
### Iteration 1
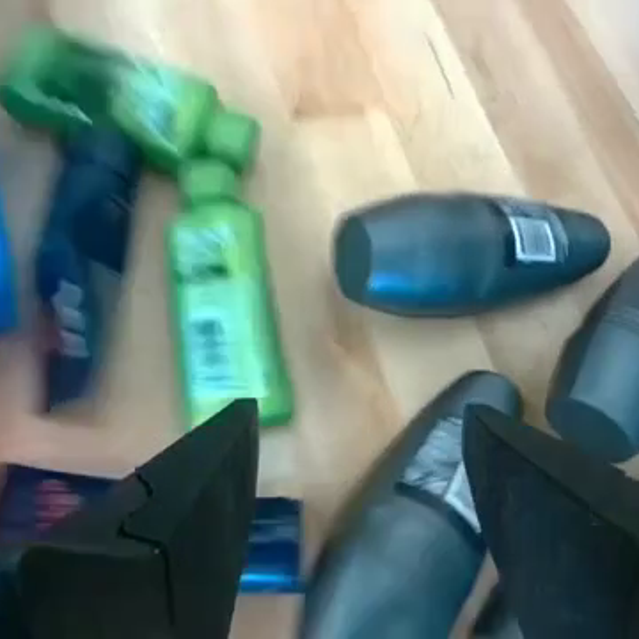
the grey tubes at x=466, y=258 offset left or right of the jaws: Right 0.042 m

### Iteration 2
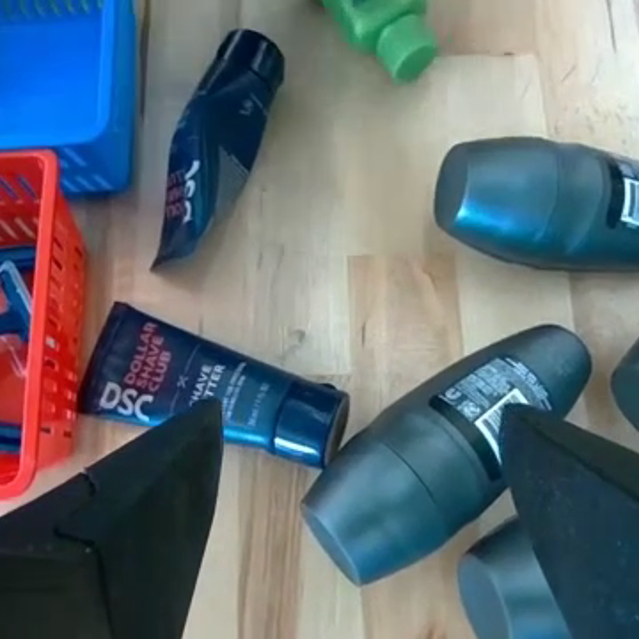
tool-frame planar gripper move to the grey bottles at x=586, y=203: Right 0.083 m, up 0.028 m
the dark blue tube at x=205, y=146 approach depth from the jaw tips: 0.126 m

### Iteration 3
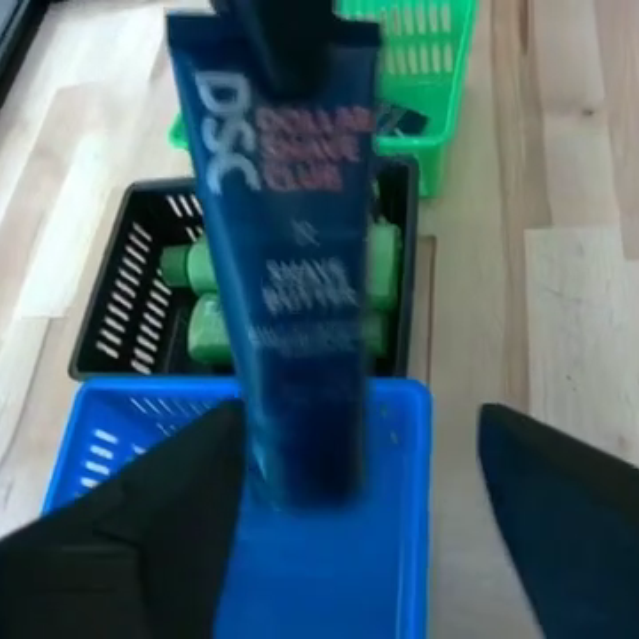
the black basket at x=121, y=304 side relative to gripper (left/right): Left
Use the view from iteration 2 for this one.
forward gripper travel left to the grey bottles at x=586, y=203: 0.100 m
